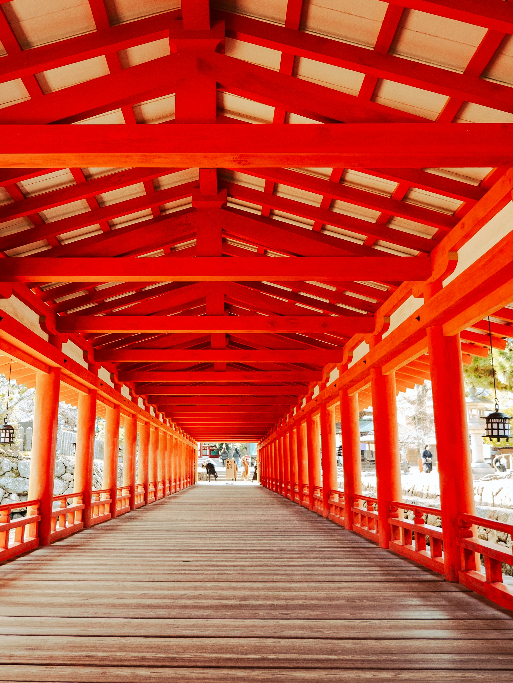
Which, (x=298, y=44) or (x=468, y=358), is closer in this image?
(x=298, y=44)

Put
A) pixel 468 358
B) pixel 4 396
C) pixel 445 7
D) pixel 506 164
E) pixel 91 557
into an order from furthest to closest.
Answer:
pixel 4 396 > pixel 468 358 > pixel 91 557 > pixel 506 164 > pixel 445 7

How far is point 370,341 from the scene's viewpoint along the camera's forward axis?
393 inches

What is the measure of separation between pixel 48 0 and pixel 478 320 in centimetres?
491

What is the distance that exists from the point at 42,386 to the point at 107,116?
15.5 feet

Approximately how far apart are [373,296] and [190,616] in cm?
550

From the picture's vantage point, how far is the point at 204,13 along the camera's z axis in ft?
14.7

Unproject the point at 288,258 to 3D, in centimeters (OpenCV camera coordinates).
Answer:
(33, -90, 703)

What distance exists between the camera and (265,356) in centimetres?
1158

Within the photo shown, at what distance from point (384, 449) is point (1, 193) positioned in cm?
603

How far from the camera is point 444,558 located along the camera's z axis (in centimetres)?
698

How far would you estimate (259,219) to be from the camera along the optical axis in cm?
789

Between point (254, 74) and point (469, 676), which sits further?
point (254, 74)

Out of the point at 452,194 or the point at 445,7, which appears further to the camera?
the point at 452,194

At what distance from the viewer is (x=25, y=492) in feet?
65.8

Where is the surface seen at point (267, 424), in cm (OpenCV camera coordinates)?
(39, 323, 2710)

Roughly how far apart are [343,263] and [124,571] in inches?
158

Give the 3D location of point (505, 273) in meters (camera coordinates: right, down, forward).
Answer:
(1.91, -0.54, 5.22)

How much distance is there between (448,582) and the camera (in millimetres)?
6647

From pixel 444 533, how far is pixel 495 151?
401cm

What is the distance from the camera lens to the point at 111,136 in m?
4.24

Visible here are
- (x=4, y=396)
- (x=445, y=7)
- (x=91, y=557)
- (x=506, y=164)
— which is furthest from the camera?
(x=4, y=396)

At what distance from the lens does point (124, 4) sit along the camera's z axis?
4446mm
